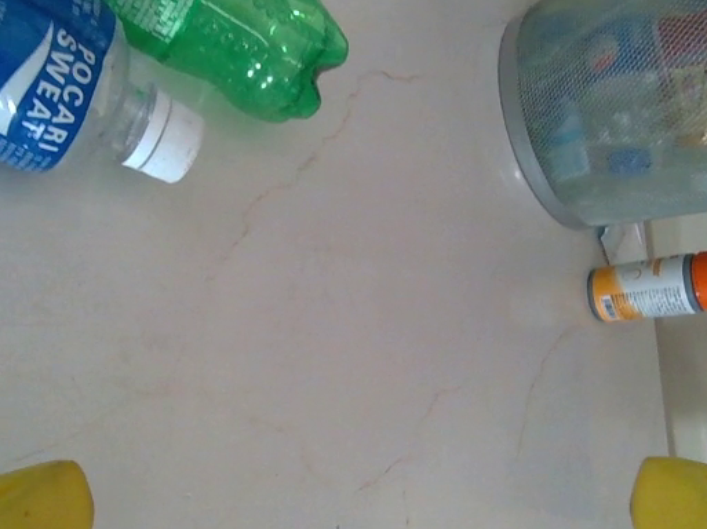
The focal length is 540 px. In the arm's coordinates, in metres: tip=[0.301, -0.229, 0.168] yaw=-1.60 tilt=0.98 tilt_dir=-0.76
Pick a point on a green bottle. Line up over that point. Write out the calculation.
Green bottle: at (232, 24)
Where the gripper would land: (73, 448)
Offset right in the image ≈ 0.026 m
Offset up in the image ≈ 0.161 m
Image right, in the arm's axes = (cos(yaw), sin(yaw)) = (cos(-1.60), sin(-1.60)) = (-0.029, -1.000)
Image up, in the arm's axes = (-sin(yaw), cos(yaw)) = (1.000, -0.029)
Move = offset right · image right + offset up · image up = 0.026 · (-0.029, -1.000) + 0.161 · (1.000, -0.029) = (0.160, -0.031) m
New position = tip + move = (0.301, -0.229) + (0.160, -0.031) = (0.461, -0.260) m
Distance to move = √(0.160² + (-0.031)²) = 0.163 m
Lined up already (within 0.02 m)? 0.163 ≥ 0.02, so no
